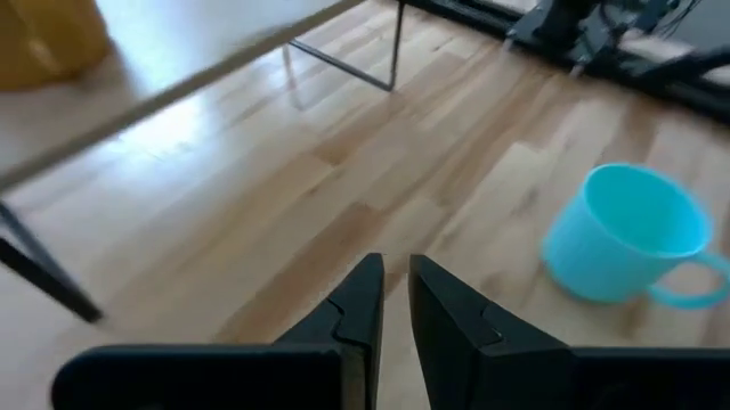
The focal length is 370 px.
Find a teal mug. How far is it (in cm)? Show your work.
Location: (630, 229)
Endpoints: (633, 296), (643, 168)
Apparent size = √((643 - 633)² + (296 - 168)²) = 128 px
Actual size ≈ 10.3 cm
Depth = focal length · actual size / apparent size = 370 · 10.3 / 128 = 29.8 cm
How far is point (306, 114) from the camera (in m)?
0.462
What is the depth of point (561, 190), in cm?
40.5
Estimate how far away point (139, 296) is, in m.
0.312
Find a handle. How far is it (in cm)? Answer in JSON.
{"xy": [659, 294], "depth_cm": 29.9}
